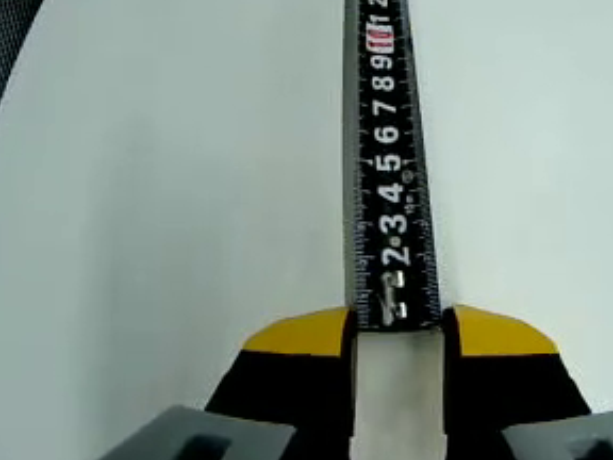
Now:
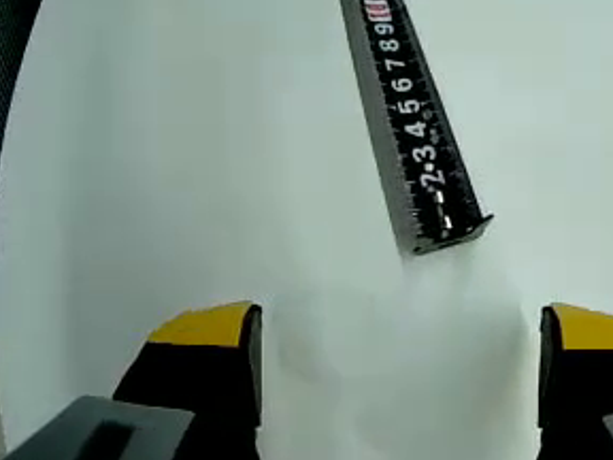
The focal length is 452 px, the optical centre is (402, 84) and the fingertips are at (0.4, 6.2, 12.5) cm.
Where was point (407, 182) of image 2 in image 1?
[364, 223]
